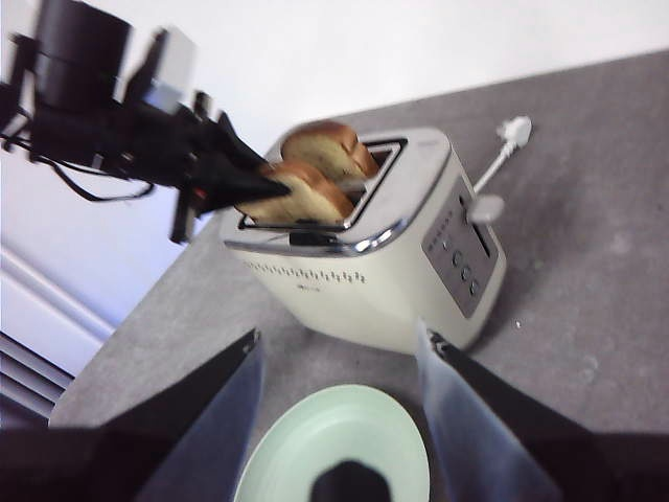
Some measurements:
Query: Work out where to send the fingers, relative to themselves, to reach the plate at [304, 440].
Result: 4 centimeters to the left, 29 centimeters down and 27 centimeters forward, relative to the hand.
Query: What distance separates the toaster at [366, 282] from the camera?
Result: Depth: 39 centimeters.
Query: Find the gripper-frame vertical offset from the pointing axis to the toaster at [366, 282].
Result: For the arm to point straight at the toaster at [366, 282], its up/down shift in the gripper's frame is 9 centimeters down.
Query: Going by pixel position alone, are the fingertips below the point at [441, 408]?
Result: No.
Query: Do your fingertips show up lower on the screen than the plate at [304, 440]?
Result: No.
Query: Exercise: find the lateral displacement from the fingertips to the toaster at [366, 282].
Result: Roughly 2 centimeters to the right for the toaster at [366, 282].
